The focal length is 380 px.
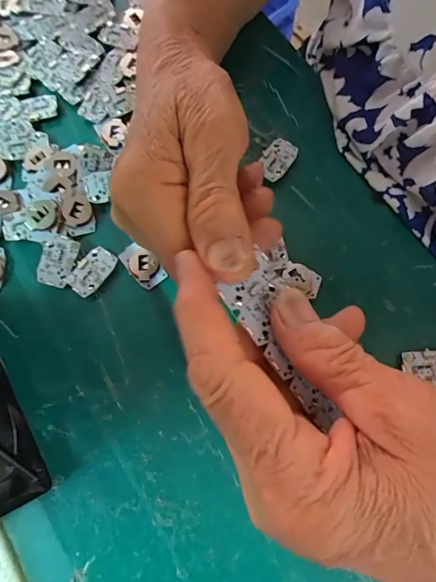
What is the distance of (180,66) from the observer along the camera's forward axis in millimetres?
171

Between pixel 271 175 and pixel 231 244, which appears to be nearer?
pixel 231 244

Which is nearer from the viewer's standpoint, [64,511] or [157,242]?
[157,242]

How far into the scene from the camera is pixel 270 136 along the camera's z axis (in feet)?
0.832

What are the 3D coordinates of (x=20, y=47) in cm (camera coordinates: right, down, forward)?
(-13.9, -17.0, 26.9)

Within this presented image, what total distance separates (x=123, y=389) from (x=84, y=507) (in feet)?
0.200

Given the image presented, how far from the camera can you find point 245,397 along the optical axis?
0.117 m

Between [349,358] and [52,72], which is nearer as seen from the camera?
[349,358]

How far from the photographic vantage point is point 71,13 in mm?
274

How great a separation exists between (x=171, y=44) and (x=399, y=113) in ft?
0.421

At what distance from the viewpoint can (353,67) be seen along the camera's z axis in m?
0.236

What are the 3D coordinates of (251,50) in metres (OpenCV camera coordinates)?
(0.023, -0.167, 0.268)

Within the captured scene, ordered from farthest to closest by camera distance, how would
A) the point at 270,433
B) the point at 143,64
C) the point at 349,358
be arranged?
1. the point at 143,64
2. the point at 349,358
3. the point at 270,433

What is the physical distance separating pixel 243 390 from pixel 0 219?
0.196 meters

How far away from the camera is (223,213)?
145mm

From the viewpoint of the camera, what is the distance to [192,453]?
0.204m

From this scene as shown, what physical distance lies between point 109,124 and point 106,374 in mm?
158

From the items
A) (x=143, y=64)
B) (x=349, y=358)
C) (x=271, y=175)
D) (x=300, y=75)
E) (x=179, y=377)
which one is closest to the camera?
(x=349, y=358)

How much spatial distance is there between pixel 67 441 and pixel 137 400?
4.2 cm

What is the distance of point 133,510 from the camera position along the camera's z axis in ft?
0.644

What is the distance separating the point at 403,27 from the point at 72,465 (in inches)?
11.06

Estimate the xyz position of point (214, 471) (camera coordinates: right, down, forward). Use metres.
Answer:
(-0.002, 0.094, 0.201)

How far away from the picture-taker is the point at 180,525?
0.194 m
